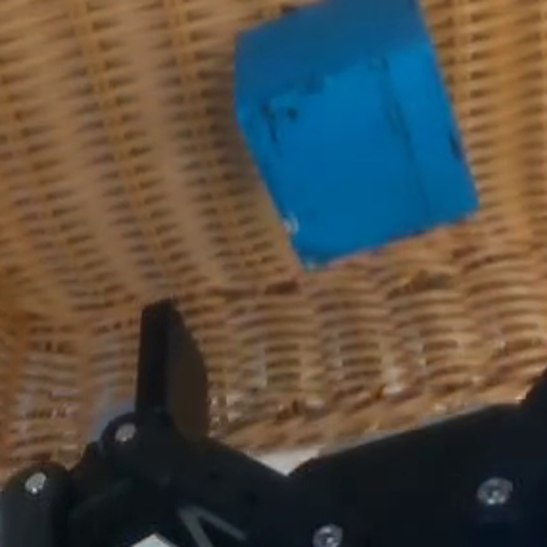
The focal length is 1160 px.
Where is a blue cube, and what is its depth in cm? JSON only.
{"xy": [346, 121], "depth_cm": 28.0}
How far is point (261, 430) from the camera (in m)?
0.356
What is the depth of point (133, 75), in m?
0.337
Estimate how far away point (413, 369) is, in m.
0.355
